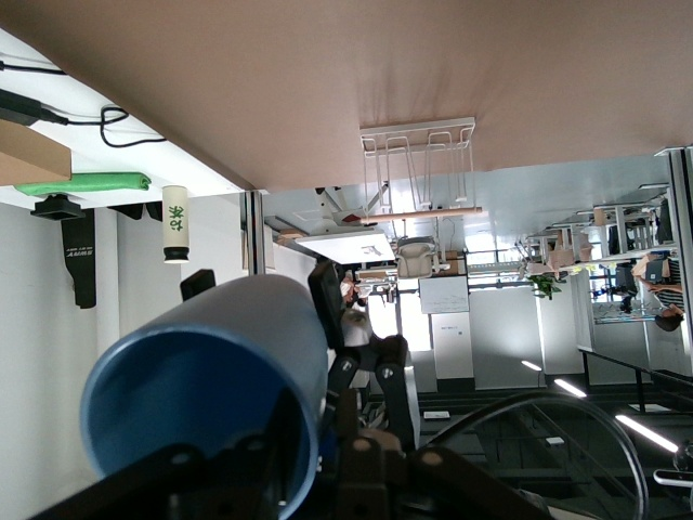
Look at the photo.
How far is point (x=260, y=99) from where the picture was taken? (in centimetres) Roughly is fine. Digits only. 70
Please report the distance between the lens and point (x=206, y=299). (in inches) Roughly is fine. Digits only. 6
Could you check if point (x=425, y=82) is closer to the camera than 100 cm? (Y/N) Y
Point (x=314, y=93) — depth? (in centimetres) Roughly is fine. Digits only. 69
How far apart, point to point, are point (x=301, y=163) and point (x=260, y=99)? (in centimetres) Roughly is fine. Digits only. 34
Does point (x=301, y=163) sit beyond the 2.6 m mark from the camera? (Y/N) N
